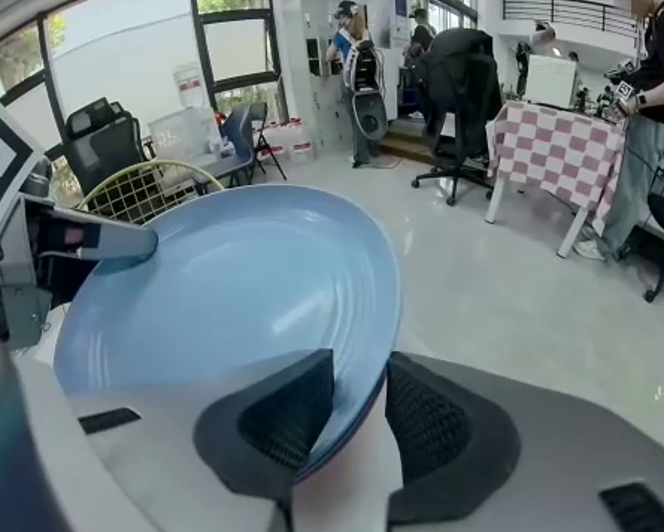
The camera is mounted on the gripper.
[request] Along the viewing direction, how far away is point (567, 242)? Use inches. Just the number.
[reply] 33.4
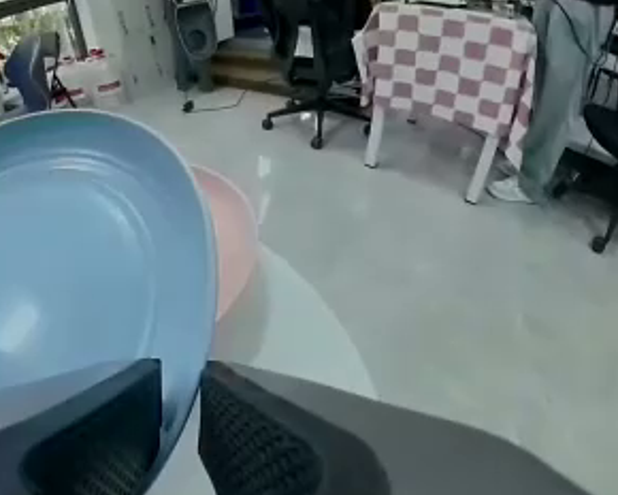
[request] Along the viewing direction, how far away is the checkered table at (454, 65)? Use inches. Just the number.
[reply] 46.0
